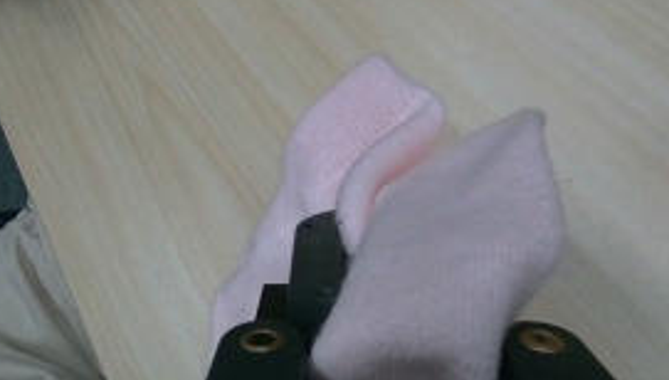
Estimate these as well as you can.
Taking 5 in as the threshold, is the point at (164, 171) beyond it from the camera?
yes
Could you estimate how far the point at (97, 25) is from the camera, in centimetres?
approx. 26.0 cm
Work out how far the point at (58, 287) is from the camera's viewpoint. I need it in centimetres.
approx. 26.6 cm
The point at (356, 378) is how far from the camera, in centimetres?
approx. 7.5 cm
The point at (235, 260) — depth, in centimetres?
approx. 18.8 cm
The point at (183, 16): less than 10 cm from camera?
no
